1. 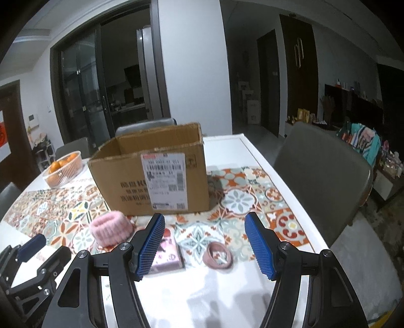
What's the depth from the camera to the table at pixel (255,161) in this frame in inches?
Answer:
18.5 inches
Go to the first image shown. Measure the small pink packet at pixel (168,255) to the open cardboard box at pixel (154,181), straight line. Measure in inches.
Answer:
5.0 inches
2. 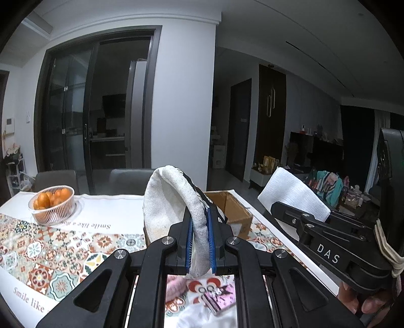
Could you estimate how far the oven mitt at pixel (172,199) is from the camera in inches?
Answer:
5.2 inches
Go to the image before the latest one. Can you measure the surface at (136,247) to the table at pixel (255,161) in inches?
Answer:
17.7 inches
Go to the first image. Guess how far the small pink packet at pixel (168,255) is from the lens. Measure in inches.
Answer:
8.1 inches
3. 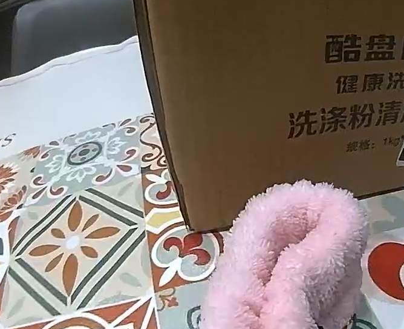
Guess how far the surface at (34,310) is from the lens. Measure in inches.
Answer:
6.5 inches
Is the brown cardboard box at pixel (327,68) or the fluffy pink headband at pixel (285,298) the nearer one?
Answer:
the fluffy pink headband
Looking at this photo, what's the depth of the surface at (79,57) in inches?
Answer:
20.8 inches
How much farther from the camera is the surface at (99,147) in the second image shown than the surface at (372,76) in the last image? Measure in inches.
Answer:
109.4 inches
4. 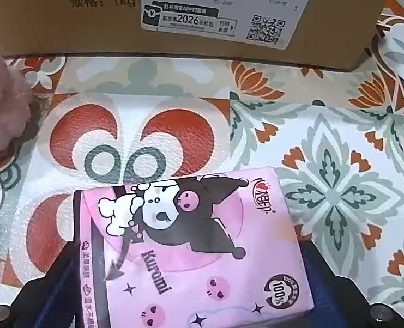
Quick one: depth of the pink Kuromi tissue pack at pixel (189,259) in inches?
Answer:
3.6 inches
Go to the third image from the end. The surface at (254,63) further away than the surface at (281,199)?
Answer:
yep
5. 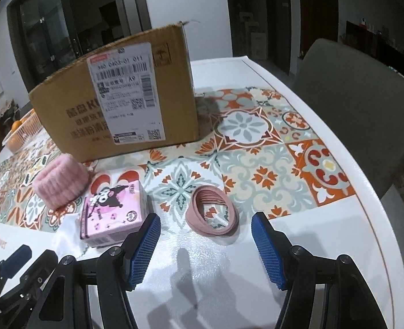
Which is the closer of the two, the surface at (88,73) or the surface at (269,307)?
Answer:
the surface at (269,307)
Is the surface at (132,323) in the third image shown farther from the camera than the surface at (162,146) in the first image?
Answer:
nope
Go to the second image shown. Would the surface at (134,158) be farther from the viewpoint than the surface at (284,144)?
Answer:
nope
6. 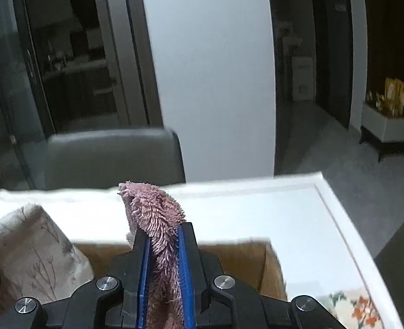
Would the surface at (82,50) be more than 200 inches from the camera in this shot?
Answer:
nope
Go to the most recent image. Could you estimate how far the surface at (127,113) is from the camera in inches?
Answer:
59.8 inches
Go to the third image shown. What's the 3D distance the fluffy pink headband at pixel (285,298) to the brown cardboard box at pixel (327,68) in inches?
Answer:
3.8 inches
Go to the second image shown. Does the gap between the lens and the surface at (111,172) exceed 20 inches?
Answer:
yep
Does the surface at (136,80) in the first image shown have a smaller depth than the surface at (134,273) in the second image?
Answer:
nope
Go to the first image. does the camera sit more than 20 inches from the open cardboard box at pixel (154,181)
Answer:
nope
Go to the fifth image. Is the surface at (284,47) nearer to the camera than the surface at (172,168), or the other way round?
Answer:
the surface at (172,168)
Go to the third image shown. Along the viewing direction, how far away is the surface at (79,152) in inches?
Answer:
11.3 inches
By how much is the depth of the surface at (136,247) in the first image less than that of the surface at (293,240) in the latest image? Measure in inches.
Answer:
12.7 inches
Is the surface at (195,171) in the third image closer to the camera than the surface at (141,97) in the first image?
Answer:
yep
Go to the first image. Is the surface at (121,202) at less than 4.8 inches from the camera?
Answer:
nope
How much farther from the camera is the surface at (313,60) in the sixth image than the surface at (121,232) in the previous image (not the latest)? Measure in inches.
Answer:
111.7 inches
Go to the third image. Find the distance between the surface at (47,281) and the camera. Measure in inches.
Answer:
7.1 inches
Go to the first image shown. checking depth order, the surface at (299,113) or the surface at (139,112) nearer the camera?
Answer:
the surface at (299,113)
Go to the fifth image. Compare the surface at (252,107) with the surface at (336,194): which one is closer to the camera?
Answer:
the surface at (336,194)
